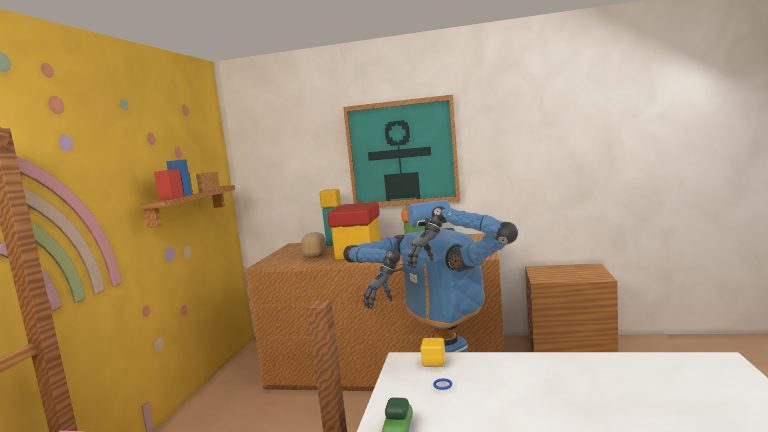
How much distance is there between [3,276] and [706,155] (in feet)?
14.766

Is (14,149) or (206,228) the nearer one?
(14,149)

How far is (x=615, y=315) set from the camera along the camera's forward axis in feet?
11.279

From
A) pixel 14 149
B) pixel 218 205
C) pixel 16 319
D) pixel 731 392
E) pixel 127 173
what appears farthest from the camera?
pixel 218 205

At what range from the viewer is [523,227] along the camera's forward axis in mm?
3905

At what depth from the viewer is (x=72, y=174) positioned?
267.0 centimetres

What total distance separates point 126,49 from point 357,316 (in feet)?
7.826

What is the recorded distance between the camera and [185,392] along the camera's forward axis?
11.570 ft

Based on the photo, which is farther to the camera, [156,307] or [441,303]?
[156,307]

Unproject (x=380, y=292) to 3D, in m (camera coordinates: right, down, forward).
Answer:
(-0.024, 0.529, 3.260)

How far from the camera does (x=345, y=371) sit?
3.424 m

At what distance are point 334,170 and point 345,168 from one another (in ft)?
0.335

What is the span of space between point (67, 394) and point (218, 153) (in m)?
2.336

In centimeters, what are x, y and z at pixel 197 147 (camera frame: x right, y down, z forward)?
(-153.0, -56.2, 386.5)

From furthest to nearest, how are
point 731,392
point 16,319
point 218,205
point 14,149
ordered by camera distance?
point 218,205, point 16,319, point 14,149, point 731,392

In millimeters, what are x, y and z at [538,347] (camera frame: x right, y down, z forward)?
(1178, 1003, 3593)

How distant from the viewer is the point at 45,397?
227.0 cm

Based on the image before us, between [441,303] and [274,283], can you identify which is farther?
[274,283]

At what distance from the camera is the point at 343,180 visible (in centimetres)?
413.5

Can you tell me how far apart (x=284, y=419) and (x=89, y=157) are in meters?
2.059

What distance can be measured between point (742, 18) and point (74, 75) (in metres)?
4.417

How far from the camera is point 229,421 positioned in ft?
10.520

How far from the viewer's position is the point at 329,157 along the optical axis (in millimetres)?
4122
